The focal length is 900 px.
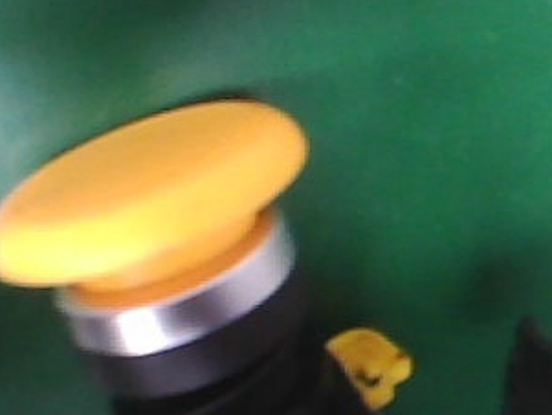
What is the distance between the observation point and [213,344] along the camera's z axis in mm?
88

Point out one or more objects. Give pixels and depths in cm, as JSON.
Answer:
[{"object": "button", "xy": [197, 406], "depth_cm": 9.1}]

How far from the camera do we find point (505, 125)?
0.392 ft

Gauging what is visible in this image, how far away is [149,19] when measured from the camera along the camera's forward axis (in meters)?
0.10

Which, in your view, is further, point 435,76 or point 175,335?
point 435,76

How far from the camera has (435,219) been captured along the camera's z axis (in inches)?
4.79

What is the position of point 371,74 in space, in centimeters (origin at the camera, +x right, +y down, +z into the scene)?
(1.2, -1.6, 11.2)

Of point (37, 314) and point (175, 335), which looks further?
point (37, 314)

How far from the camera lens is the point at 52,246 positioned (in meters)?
0.09

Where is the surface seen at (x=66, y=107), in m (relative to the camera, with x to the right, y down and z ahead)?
(-0.024, -0.012, 0.103)

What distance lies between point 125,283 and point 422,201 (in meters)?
0.04

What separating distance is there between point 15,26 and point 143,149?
2.1 cm

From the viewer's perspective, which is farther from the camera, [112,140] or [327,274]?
[327,274]

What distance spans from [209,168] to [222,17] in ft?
0.07

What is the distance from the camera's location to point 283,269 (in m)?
0.09

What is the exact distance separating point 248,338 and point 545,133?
0.05 metres

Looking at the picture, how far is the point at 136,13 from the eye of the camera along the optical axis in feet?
0.33

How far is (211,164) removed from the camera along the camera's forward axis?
91 mm
